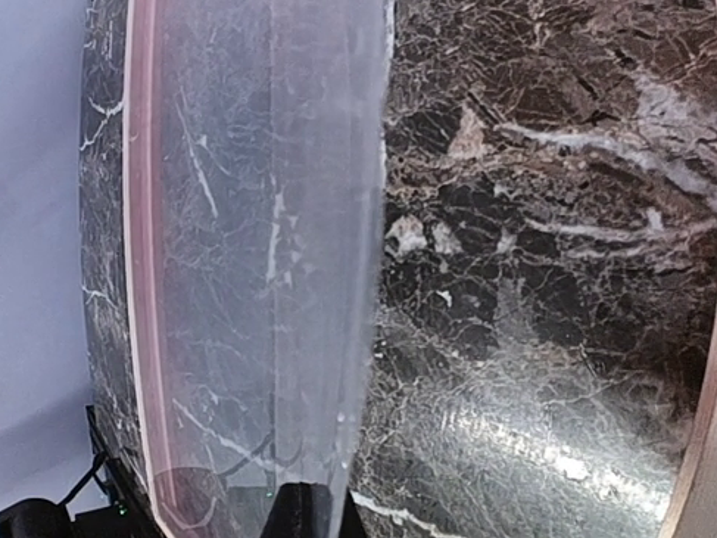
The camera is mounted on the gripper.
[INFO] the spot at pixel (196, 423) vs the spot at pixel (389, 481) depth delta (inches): 4.9
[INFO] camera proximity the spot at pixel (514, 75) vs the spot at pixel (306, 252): spot at pixel (514, 75)
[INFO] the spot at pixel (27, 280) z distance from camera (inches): 20.6
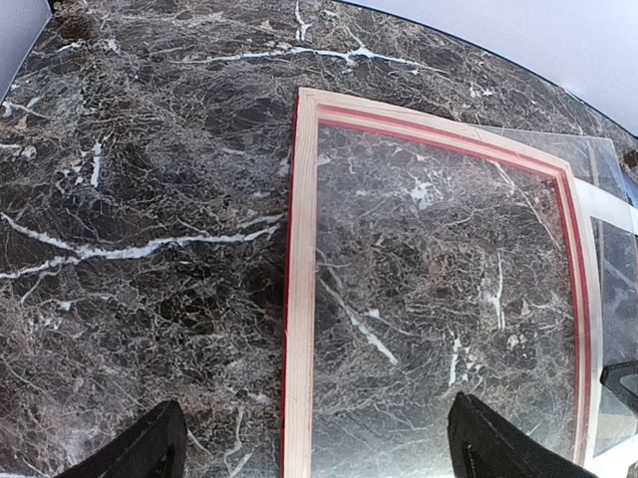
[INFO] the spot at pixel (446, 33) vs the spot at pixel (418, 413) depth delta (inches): 6.1
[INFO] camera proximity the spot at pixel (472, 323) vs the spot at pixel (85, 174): spot at pixel (85, 174)
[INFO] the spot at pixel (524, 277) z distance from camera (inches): 11.2
